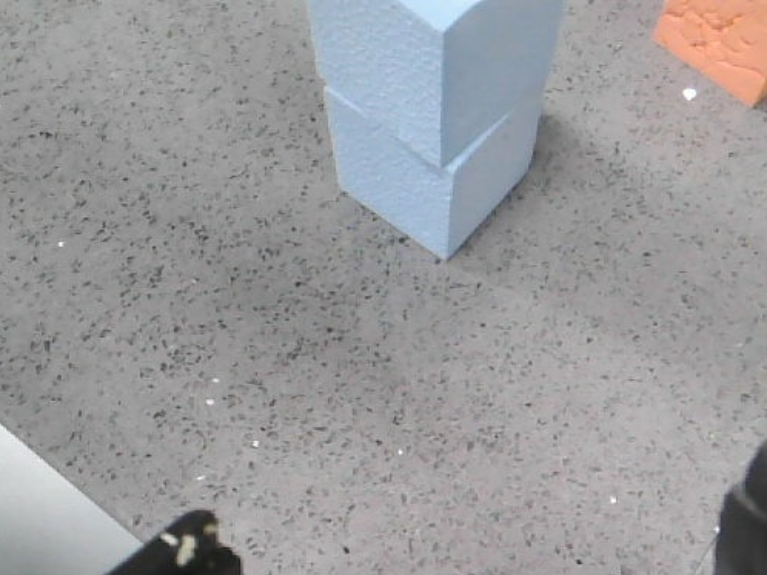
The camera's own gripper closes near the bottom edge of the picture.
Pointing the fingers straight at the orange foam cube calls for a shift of 12.2 centimetres to the right and 7.9 centimetres up.
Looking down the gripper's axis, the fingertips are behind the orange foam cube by 26.3 centimetres.
